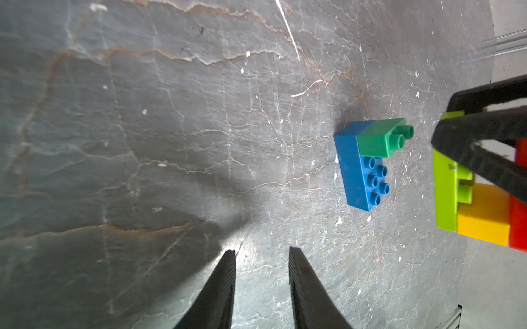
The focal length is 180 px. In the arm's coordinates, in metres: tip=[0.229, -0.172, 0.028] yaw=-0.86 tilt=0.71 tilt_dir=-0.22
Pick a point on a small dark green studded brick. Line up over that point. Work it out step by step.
Small dark green studded brick: pixel (381, 139)
Spot straight below the gripper: (245, 245)
Offset right in the image ≈ 0.080 m
Offset up in the image ≈ 0.059 m
Image right, in the arm's axes = (cos(yaw), sin(yaw)) = (cos(-0.86), sin(-0.86)) = (0.652, -0.758)
Image up, in the arm's axes = (-sin(yaw), cos(yaw)) = (0.758, 0.652)
Move = offset right × image right + offset up × image up = 0.080 × (0.652, -0.758) + 0.059 × (0.758, 0.652) = (0.097, -0.022) m
Goal = tip + move = (0.229, -0.172) + (0.097, -0.022) = (0.326, -0.194) m
Length of the move = √(0.097² + (-0.022)²) = 0.099 m
Lined up before the move (within 0.02 m)? 0.099 ≥ 0.02, so no
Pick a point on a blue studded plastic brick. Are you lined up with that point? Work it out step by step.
Blue studded plastic brick: pixel (360, 170)
Spot straight below the gripper: (245, 245)
Offset right in the image ≈ 0.090 m
Offset up in the image ≈ 0.037 m
Image right, in the arm's axes = (cos(yaw), sin(yaw)) = (cos(-0.86), sin(-0.86)) = (0.652, -0.758)
Image up, in the arm's axes = (-sin(yaw), cos(yaw)) = (0.758, 0.652)
Move = offset right × image right + offset up × image up = 0.090 × (0.652, -0.758) + 0.037 × (0.758, 0.652) = (0.087, -0.044) m
Goal = tip + move = (0.229, -0.172) + (0.087, -0.044) = (0.316, -0.216) m
Length of the move = √(0.087² + (-0.044)²) = 0.097 m
Lined up (within 0.02 m)? 0.097 ≥ 0.02, so no
